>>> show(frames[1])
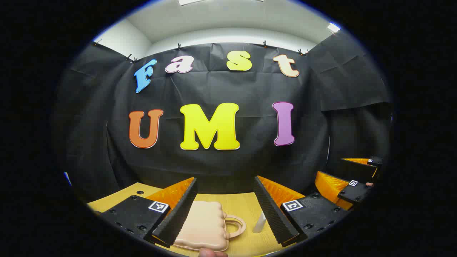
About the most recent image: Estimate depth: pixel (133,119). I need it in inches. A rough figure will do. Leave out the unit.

23

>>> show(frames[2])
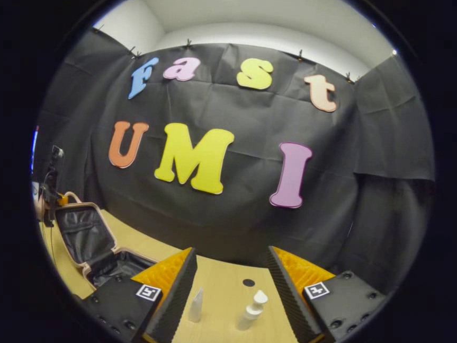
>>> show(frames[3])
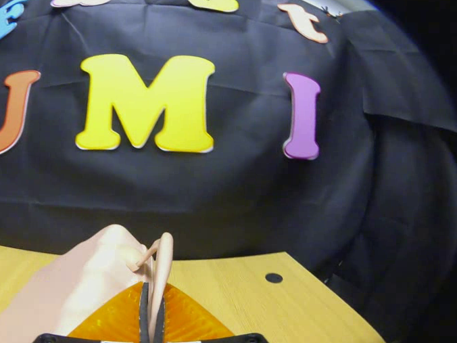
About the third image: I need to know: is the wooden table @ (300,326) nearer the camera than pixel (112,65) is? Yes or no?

yes

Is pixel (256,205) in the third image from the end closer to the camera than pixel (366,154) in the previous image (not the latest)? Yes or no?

yes

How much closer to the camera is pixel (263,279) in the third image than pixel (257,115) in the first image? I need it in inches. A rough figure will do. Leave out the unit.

5

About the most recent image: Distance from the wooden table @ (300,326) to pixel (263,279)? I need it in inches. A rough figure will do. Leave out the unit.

8

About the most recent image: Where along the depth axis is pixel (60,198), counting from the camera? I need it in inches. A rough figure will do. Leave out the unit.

15

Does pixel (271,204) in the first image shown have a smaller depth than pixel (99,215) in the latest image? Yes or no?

yes

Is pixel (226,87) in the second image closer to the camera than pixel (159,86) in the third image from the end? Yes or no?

no

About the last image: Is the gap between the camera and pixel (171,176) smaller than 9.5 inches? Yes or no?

no

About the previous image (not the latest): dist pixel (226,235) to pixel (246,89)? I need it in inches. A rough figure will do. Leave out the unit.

34

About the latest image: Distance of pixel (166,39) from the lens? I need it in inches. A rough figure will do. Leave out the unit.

18

